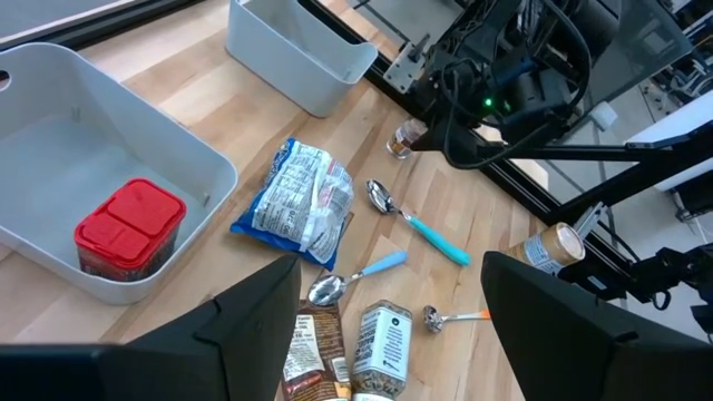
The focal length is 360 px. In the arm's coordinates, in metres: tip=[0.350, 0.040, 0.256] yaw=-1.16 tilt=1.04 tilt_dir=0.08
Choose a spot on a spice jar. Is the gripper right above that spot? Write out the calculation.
Spice jar: pixel (384, 332)
Spot straight below the gripper: (215, 384)
Error right in the image ~ 0.147 m
Error up in the image ~ 0.055 m
Image right, in the arm's axes = (cos(yaw), sin(yaw)) = (cos(-1.16), sin(-1.16)) = (0.399, -0.917)
Image up, in the arm's axes = (-sin(yaw), cos(yaw)) = (0.917, 0.399)
Move = error right * image right + error up * image up = 0.147 * (0.399, -0.917) + 0.055 * (0.917, 0.399) = (0.109, -0.113) m
New position = tip + move = (0.350, 0.040) + (0.109, -0.113) = (0.459, -0.073) m
Length of the move = sqrt(0.109**2 + (-0.113)**2) = 0.157 m
Lined up (within 0.02 m)? 0.157 >= 0.02, so no
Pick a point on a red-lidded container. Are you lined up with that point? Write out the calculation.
Red-lidded container: pixel (125, 234)
Spot straight below the gripper: (215, 384)
Error right in the image ~ -0.094 m
Error up in the image ~ 0.077 m
Image right, in the arm's axes = (cos(yaw), sin(yaw)) = (cos(-1.16), sin(-1.16)) = (0.399, -0.917)
Image up, in the arm's axes = (-sin(yaw), cos(yaw)) = (0.917, 0.399)
Move = error right * image right + error up * image up = -0.094 * (0.399, -0.917) + 0.077 * (0.917, 0.399) = (0.033, 0.117) m
New position = tip + move = (0.350, 0.040) + (0.033, 0.117) = (0.383, 0.157) m
Length of the move = sqrt(0.033**2 + 0.117**2) = 0.122 m
Lined up (within 0.02 m)? 0.122 >= 0.02, so no
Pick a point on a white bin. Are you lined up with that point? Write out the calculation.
White bin: pixel (87, 138)
Spot straight below the gripper: (215, 384)
Error right in the image ~ -0.167 m
Error up in the image ~ 0.203 m
Image right, in the arm's axes = (cos(yaw), sin(yaw)) = (cos(-1.16), sin(-1.16)) = (0.399, -0.917)
Image up, in the arm's axes = (-sin(yaw), cos(yaw)) = (0.917, 0.399)
Move = error right * image right + error up * image up = -0.167 * (0.399, -0.917) + 0.203 * (0.917, 0.399) = (0.120, 0.234) m
New position = tip + move = (0.350, 0.040) + (0.120, 0.234) = (0.470, 0.274) m
Length of the move = sqrt(0.120**2 + 0.234**2) = 0.263 m
Lined up (within 0.02 m)? 0.263 >= 0.02, so no
